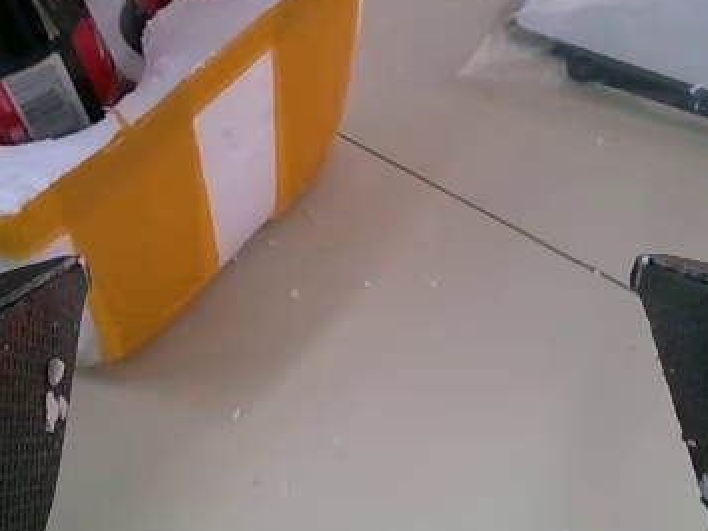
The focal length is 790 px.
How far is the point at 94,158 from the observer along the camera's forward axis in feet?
0.622

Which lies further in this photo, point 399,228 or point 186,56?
point 399,228

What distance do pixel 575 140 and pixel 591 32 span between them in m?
0.064

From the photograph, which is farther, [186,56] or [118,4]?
[118,4]

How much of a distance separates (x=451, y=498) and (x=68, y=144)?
15.8 cm

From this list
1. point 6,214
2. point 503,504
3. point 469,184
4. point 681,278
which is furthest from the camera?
point 469,184

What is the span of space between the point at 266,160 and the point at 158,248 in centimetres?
5.4

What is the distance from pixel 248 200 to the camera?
0.276 m

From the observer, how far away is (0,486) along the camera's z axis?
68mm

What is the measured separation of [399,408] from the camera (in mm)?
272

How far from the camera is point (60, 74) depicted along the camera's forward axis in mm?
193

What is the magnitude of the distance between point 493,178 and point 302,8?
0.424ft

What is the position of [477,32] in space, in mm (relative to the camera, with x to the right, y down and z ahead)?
(60, -115, 393)

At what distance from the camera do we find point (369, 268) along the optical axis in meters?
0.305

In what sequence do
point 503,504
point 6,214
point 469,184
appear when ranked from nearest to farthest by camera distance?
point 6,214
point 503,504
point 469,184

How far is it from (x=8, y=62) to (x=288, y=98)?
10.0 centimetres

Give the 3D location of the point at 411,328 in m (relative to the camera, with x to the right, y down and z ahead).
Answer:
(0.020, 0.022, 0.292)

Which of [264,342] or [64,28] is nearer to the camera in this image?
[64,28]

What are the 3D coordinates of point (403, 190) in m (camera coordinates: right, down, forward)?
(0.020, -0.031, 0.329)

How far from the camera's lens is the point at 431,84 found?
0.367 meters

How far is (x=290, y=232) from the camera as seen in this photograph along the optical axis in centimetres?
31.0

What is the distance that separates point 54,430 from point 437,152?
0.276 metres

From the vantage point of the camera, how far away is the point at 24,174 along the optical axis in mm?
183
